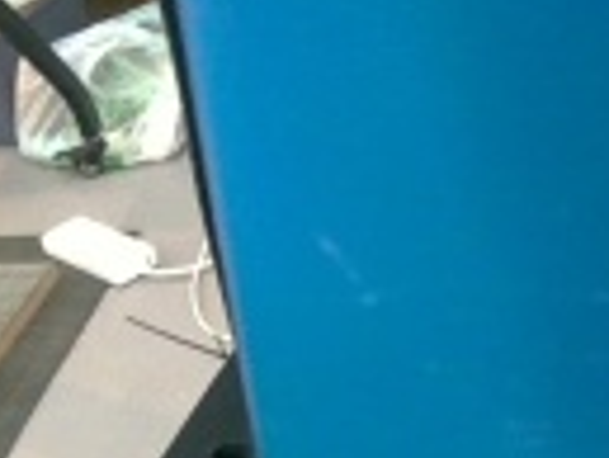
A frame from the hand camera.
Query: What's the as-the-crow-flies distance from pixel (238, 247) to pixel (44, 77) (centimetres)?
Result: Roughly 238.5 cm in a straight line.
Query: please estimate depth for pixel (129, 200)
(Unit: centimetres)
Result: I'd say 223.0 cm.
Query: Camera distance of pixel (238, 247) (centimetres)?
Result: It's about 5.2 cm away.
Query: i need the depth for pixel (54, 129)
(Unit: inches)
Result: It's 97.5 in away.
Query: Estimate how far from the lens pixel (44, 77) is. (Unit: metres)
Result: Around 2.357 m.
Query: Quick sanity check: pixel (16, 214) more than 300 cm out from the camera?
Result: no
